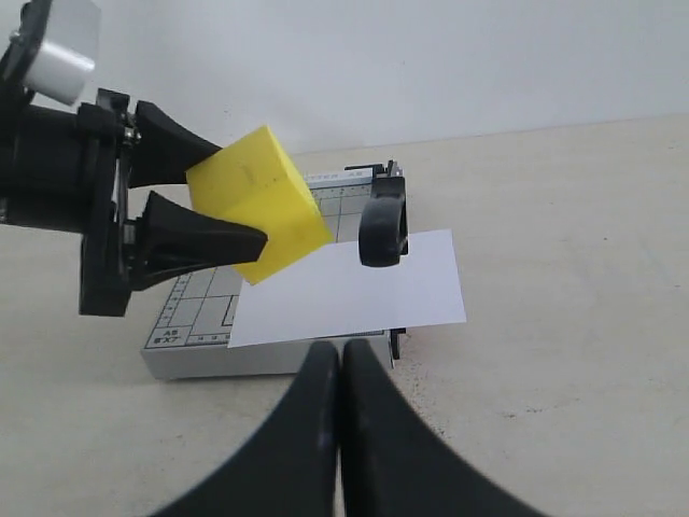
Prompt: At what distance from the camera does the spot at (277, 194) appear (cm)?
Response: 27.7 cm

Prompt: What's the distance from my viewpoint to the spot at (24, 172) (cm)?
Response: 23.6 cm

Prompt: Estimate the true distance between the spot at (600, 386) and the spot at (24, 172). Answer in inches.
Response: 13.6 in

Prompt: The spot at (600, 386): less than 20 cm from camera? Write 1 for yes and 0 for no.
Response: 0

